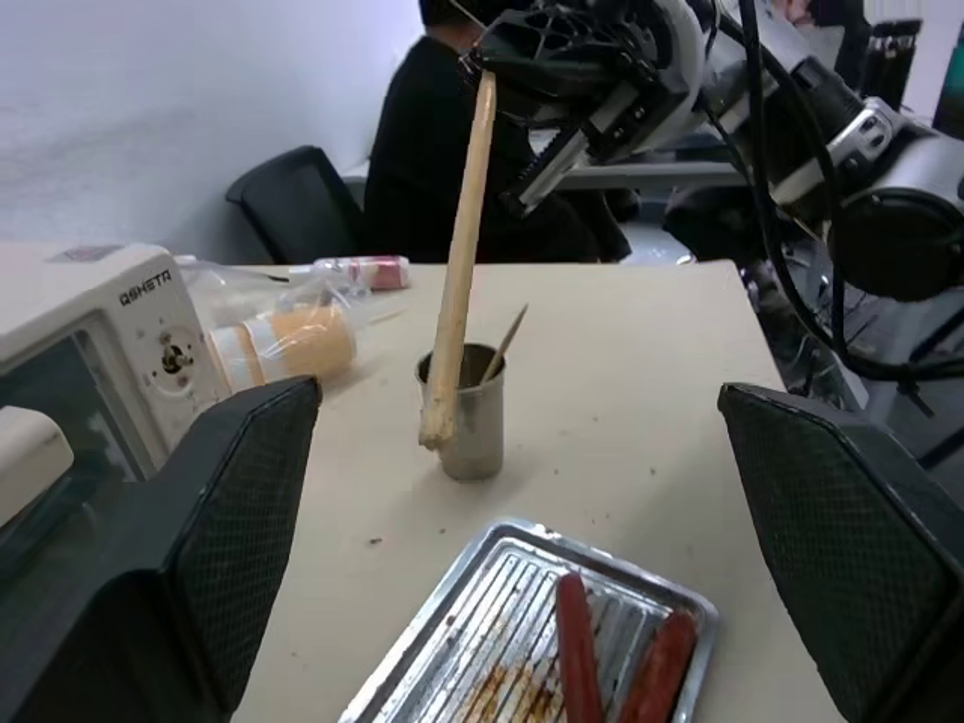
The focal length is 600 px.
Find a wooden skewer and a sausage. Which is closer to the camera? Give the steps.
Wooden skewer: pixel (440, 392), depth ≈ 13.8 cm
Sausage: pixel (654, 692), depth ≈ 26.9 cm
Comparison: 13.8 < 26.9
Closer: wooden skewer
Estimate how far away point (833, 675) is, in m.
0.073
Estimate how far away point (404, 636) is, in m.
0.313
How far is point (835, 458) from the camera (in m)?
0.072
